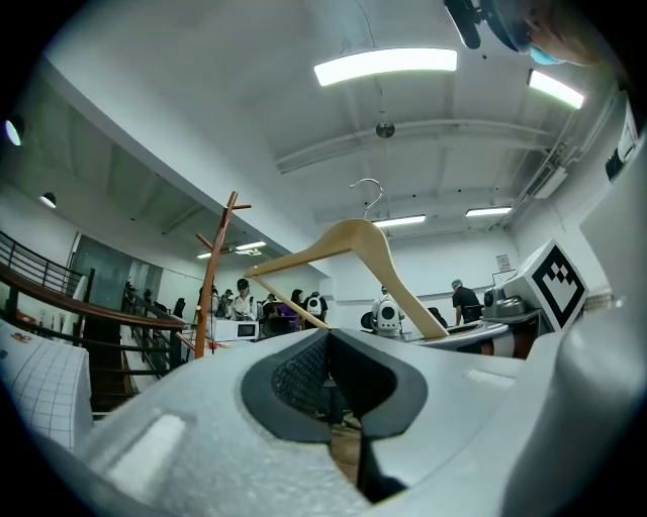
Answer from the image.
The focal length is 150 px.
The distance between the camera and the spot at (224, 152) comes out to one hundred thirty-five centimetres.
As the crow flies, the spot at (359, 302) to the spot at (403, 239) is two hundred one centimetres.
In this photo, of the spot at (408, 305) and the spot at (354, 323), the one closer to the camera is the spot at (408, 305).
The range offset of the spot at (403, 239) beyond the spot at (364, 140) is one hundred eighty-three centimetres.
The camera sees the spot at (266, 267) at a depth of twenty-seven centimetres.
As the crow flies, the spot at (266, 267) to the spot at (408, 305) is twenty-four centimetres.
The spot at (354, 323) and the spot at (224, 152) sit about four hundred fifteen centimetres from each other.
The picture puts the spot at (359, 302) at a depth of three hundred seventy-five centimetres.
